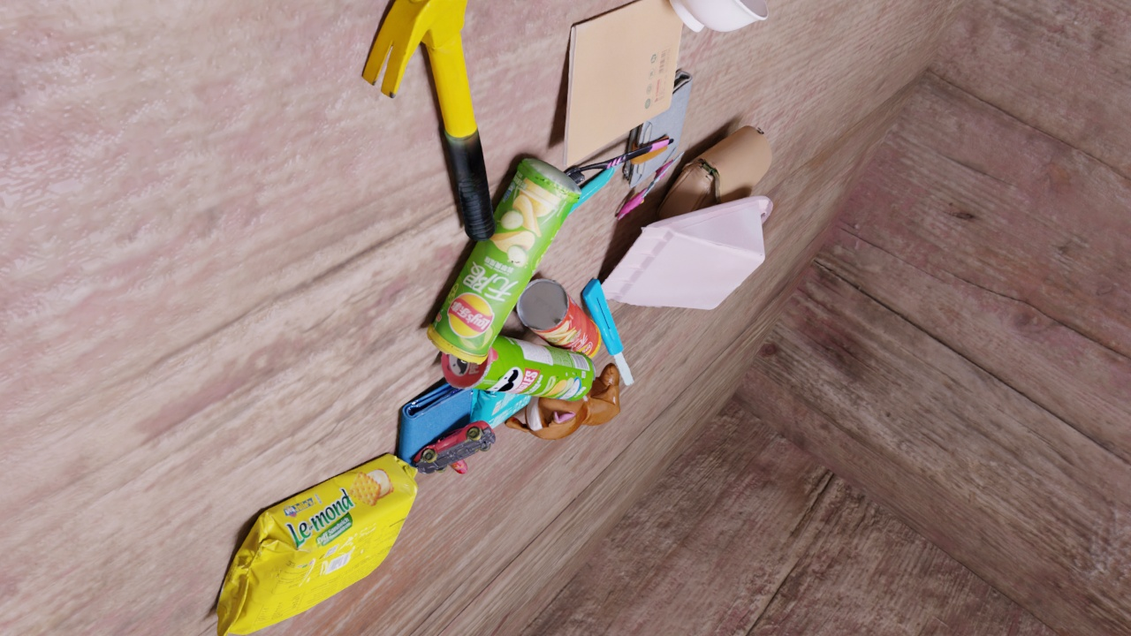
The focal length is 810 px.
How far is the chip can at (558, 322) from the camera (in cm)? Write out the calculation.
Edge pixels: (522, 292), (600, 346)
Real span across the view ≈ 13.1 cm
Span in the image = sqrt((600 - 522)^2 + (346 - 292)^2) = 95 px
Depth = focal length * real span / span in the image = 810 * 13.1 / 95 = 111.7 cm
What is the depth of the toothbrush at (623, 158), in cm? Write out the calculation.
Edge pixels: (567, 175), (673, 141)
Real span across the view ≈ 13.4 cm
Span in the image = sqrt((673 - 567)^2 + (175 - 141)^2) = 111 px
Depth = focal length * real span / span in the image = 810 * 13.4 / 111 = 97.8 cm
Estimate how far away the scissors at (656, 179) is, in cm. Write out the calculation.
Edge pixels: (682, 152), (619, 219)
Real span across the view ≈ 12.6 cm
Span in the image = sqrt((682 - 619)^2 + (219 - 152)^2) = 92 px
Depth = focal length * real span / span in the image = 810 * 12.6 / 92 = 110.9 cm
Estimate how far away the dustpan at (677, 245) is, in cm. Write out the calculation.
Edge pixels: (602, 287), (764, 243)
Real span across the view ≈ 25.8 cm
Span in the image = sqrt((764 - 602)^2 + (287 - 243)^2) = 168 px
Depth = focal length * real span / span in the image = 810 * 25.8 / 168 = 124.4 cm
